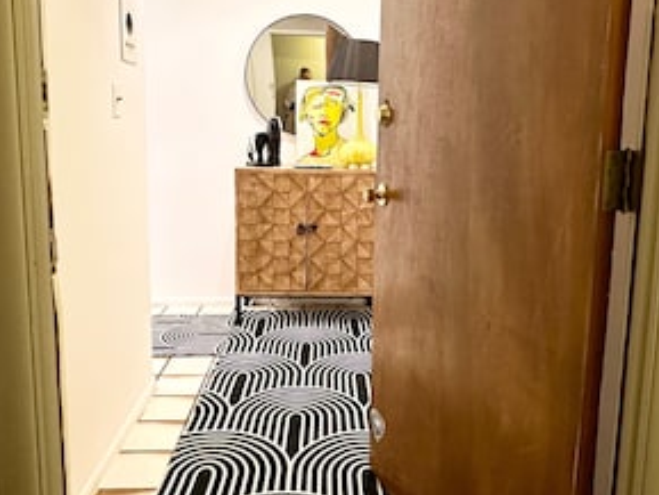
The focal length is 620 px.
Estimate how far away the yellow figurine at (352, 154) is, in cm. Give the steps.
Endpoints: (334, 154), (375, 154)
Physical size ≈ 24.2 cm
Size in the image = 375 − 334 = 41 px
Depth = focal length × physical size ÷ size in the image = 620 × 24.2 ÷ 41 = 366.0 cm
